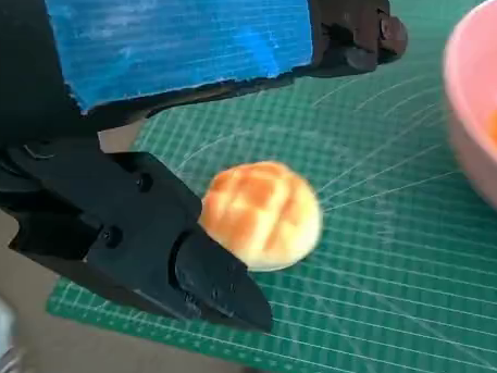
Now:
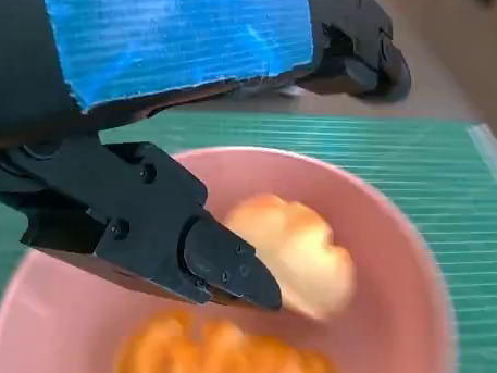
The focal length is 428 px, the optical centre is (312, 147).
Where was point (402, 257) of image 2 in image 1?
out of view
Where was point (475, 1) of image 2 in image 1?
out of view
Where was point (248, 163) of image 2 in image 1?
out of view
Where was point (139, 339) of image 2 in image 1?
out of view
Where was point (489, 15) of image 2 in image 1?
out of view
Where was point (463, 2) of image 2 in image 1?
out of view
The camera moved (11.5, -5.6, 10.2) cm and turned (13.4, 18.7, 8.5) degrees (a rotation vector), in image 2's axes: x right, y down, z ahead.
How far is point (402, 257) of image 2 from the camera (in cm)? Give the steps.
Same point in image 1: out of view, so can't triangulate
Estimated depth: about 22.9 cm
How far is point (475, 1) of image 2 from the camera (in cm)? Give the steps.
Same point in image 1: out of view, so can't triangulate
Estimated depth: about 266.4 cm
